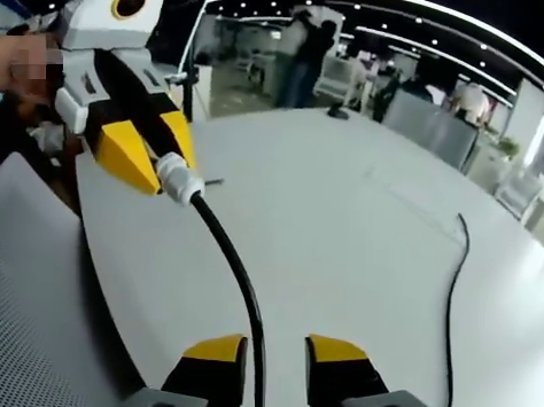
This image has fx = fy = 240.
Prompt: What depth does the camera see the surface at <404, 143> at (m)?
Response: 0.91 m

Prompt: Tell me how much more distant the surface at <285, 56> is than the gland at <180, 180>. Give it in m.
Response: 3.05 m

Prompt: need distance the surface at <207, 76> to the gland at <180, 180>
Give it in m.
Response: 2.06 m

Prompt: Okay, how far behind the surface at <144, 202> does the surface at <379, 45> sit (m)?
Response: 2.59 m

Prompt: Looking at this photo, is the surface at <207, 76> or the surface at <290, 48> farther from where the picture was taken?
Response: The surface at <290, 48>

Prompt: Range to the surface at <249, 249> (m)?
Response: 0.32 m

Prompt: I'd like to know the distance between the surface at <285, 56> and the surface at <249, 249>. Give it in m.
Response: 3.65 m

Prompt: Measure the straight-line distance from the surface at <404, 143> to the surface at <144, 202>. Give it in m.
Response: 0.99 m

